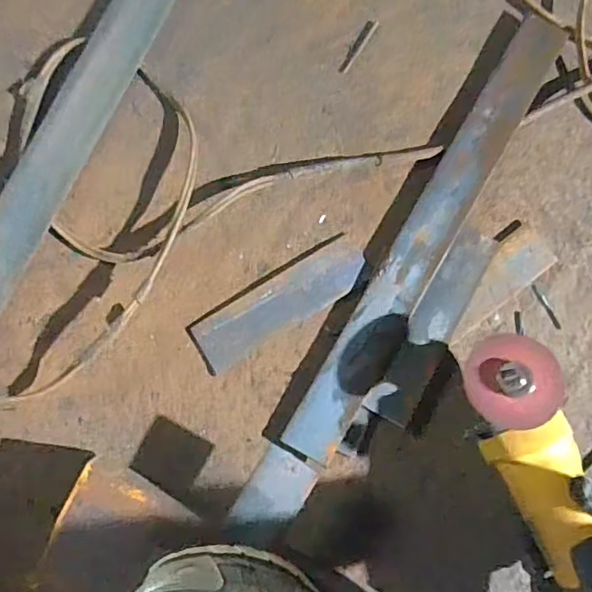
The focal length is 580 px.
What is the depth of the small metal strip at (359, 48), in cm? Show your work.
Endpoints: (376, 20), (340, 73)
Actual span: about 6.2 cm
Apparent span = sqrt((376 - 340)^2 + (73 - 20)^2) = 64 px
Distance from the camera = focal length * actual span / apparent span = 580 * 6.2 / 64 = 56.2 cm
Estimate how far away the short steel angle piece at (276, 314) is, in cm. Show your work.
Endpoints: (199, 353), (362, 252)
Actual span: about 17.5 cm
Apparent span = sqrt((362 - 199)^2 + (353 - 252)^2) = 192 px
Distance from the camera = focal length * actual span / apparent span = 580 * 17.5 / 192 = 52.9 cm
